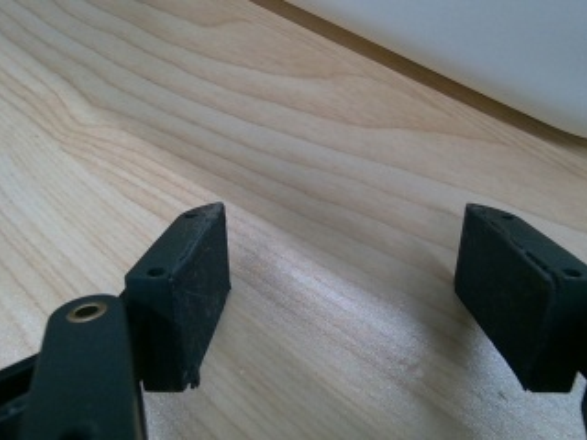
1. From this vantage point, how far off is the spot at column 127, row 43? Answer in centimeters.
About 15.6 centimeters
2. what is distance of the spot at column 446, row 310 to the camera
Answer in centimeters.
About 10.1 centimeters
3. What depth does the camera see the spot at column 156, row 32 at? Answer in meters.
About 0.158 meters
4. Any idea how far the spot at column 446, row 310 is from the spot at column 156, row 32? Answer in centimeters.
About 14.6 centimeters
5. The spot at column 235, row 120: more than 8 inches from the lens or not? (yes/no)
No
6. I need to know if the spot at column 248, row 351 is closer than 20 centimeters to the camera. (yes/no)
Yes
